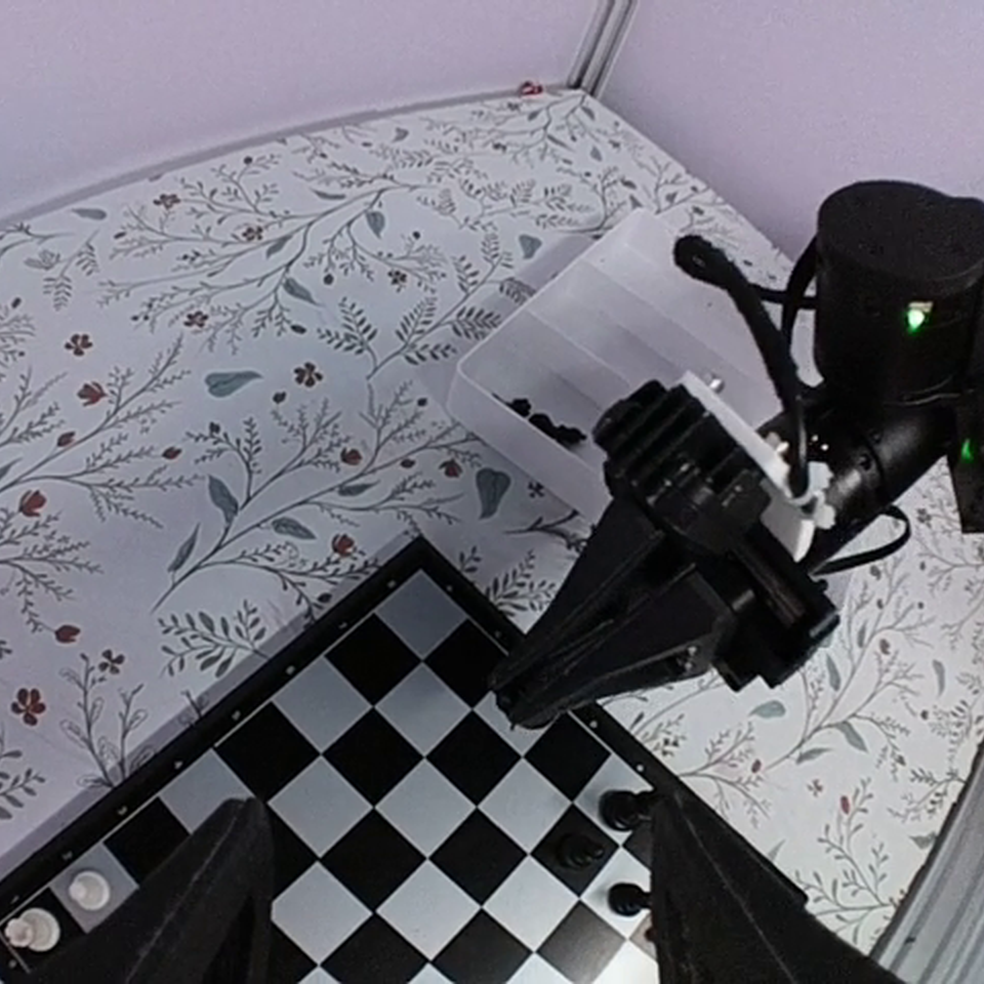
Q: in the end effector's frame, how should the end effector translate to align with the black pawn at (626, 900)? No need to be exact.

Correction is 7 centimeters right and 20 centimeters down.

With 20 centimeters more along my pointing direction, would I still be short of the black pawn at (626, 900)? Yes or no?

No.

